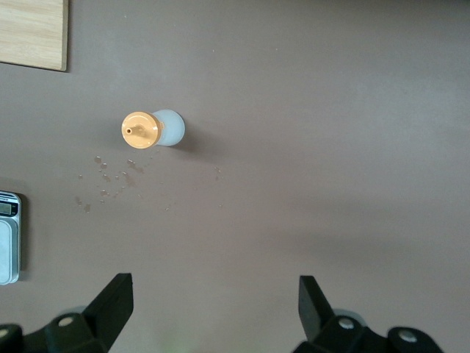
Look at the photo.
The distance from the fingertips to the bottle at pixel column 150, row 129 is 29.7 cm.
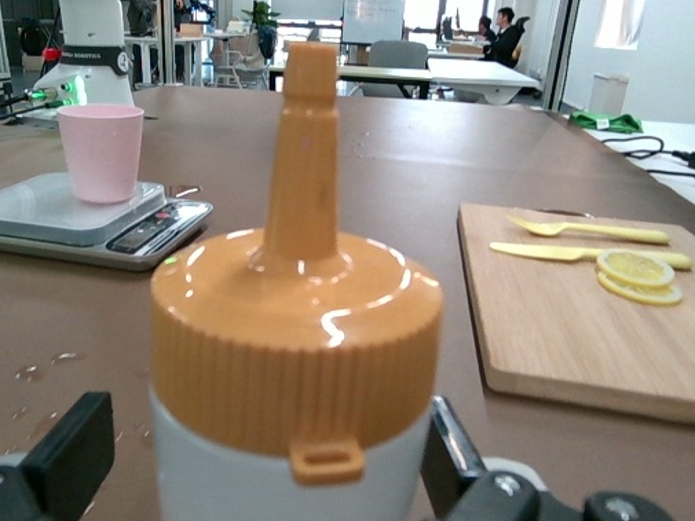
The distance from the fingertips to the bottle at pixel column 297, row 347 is 9.5 cm.
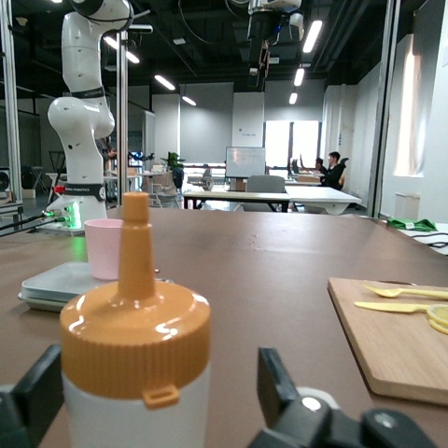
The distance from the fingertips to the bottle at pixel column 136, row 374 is 4.9 cm.
